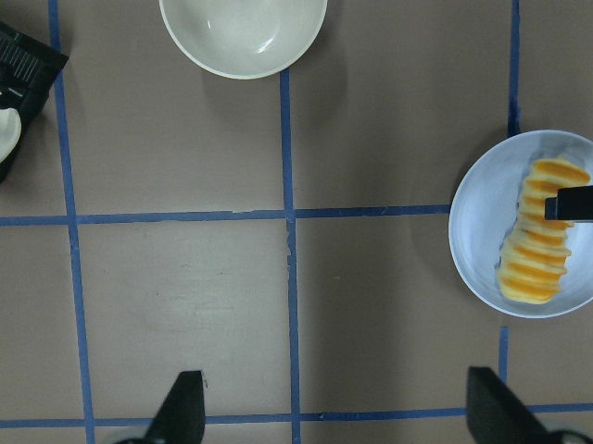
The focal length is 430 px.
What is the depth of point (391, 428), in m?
0.505
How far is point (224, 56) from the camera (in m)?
0.436
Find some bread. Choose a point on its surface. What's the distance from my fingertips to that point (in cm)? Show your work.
Where the fingertips would meet: pixel (332, 377), depth ≈ 16.0 cm
Bread: pixel (534, 253), depth ≈ 43.9 cm
Ahead = object depth − fingertip depth = 43.9 − 16.0 = 27.9 cm
Right of the fingertips ≈ 22.7 cm
Down from the fingertips ≈ -2.5 cm
Total distance = √(ahead² + right² + down²) = √(27.9² + 22.7² + (-2.5)²) = 36.1 cm
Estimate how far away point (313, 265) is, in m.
0.482
